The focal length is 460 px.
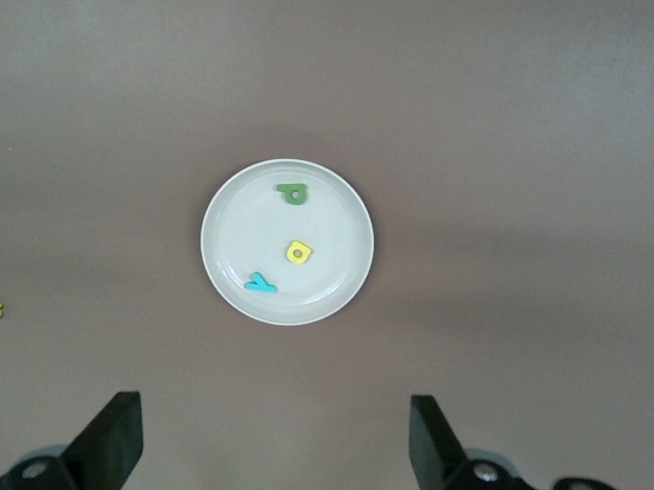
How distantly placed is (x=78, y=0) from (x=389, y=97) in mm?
353

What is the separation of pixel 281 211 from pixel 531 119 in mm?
300

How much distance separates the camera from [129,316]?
0.577m

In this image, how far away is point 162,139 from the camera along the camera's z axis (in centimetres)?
51.8

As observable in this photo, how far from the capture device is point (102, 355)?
0.592 meters

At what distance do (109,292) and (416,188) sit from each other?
0.399 m

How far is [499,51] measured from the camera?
49.7 cm

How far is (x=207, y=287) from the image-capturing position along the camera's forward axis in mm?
568

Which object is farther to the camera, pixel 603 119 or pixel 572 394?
pixel 572 394

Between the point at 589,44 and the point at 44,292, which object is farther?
the point at 44,292

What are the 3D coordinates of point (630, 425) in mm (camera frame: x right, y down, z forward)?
(402, 239, 621)

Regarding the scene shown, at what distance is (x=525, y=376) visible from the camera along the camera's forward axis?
0.602 m

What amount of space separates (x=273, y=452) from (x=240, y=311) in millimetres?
214

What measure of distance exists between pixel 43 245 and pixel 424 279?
0.471m

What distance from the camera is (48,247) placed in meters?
0.551

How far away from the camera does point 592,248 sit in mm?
557

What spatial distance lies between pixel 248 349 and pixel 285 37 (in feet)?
1.237

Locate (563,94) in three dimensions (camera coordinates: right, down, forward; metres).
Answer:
(0.260, -0.166, 0.509)

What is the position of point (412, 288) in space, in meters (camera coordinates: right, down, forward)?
(0.104, 0.054, 0.569)

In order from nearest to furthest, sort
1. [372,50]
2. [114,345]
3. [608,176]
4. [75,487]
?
[75,487]
[372,50]
[608,176]
[114,345]

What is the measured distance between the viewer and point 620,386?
0.606m

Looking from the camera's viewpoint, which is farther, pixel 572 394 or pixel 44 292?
pixel 572 394

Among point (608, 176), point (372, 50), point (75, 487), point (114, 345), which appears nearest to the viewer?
point (75, 487)
